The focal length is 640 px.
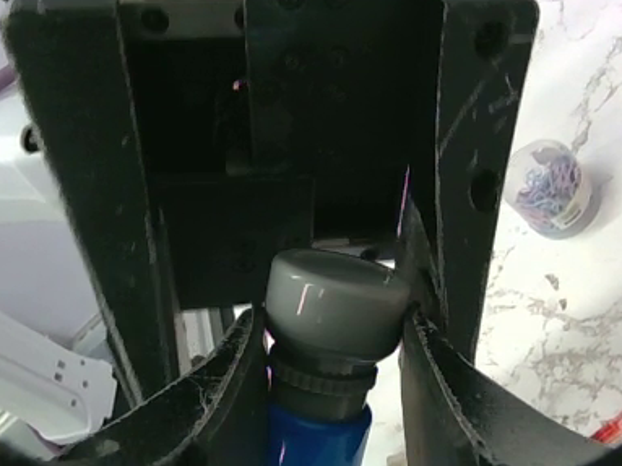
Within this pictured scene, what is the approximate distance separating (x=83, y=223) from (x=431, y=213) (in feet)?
0.243

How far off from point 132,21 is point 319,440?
9.8cm

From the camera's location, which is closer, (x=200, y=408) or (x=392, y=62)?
(x=200, y=408)

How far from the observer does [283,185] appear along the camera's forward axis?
0.530ft

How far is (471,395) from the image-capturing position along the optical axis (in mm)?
91

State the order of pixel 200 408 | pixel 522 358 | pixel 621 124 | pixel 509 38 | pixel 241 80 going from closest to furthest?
pixel 200 408, pixel 509 38, pixel 241 80, pixel 522 358, pixel 621 124

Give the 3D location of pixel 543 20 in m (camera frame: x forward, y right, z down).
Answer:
(0.597, 0.223, -0.204)

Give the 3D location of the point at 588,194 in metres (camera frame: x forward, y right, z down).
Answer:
(0.460, 0.206, -0.029)

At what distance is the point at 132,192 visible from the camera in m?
0.132

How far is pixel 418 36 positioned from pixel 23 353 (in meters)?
0.431

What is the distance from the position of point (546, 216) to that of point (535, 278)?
0.051 metres

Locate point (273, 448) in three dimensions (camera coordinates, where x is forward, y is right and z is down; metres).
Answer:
(0.107, -0.006, 0.036)

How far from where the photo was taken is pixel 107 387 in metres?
0.555

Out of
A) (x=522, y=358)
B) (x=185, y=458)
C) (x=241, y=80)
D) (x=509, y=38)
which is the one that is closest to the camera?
(x=185, y=458)

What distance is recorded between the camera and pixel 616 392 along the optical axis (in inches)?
15.85

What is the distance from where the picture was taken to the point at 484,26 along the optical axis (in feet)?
0.427

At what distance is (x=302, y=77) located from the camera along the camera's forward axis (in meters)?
0.144

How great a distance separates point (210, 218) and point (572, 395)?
348 mm

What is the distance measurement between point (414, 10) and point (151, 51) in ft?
0.193

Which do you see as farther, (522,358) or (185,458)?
(522,358)

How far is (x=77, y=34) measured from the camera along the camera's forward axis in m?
0.119

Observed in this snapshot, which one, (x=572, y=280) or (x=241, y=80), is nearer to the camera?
(x=241, y=80)

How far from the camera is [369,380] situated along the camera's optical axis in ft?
0.463
